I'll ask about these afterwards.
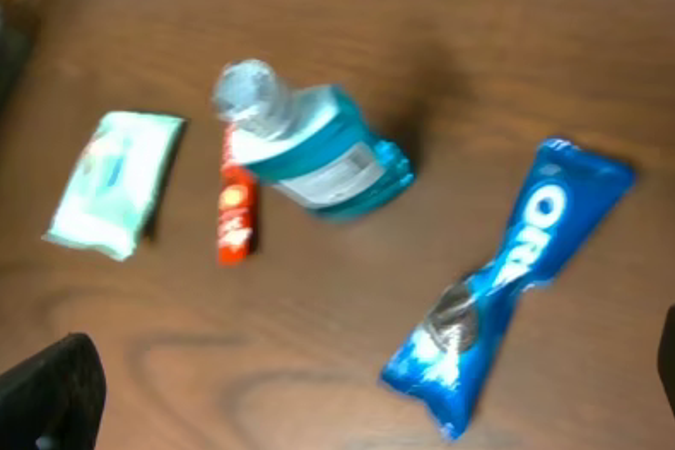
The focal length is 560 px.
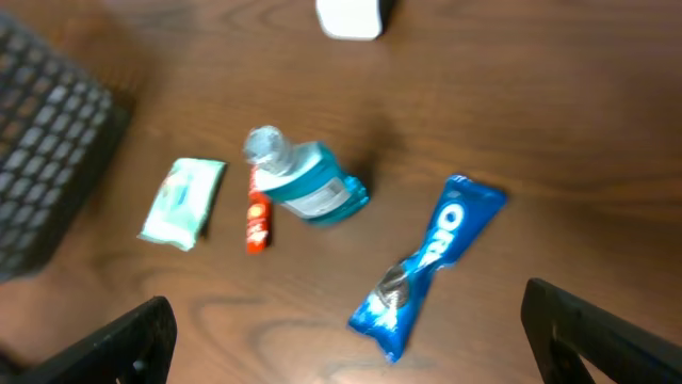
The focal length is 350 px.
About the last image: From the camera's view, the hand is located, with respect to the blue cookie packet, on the left.
